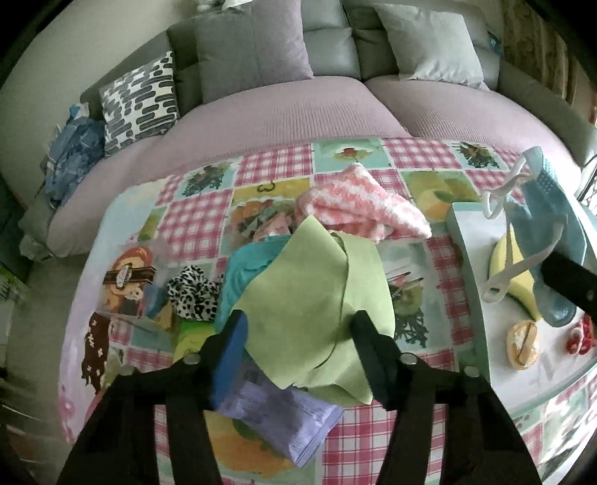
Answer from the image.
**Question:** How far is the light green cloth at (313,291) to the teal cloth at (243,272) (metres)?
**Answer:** 0.047 m.

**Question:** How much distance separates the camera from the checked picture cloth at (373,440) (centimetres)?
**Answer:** 13.6 cm.

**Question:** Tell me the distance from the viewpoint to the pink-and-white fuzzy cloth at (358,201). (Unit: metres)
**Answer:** 0.188 m.

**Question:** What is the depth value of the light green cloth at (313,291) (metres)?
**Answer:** 0.124 m.

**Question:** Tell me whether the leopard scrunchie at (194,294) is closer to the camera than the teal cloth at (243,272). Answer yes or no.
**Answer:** No.

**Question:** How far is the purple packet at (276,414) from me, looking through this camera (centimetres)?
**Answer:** 14.4 cm.

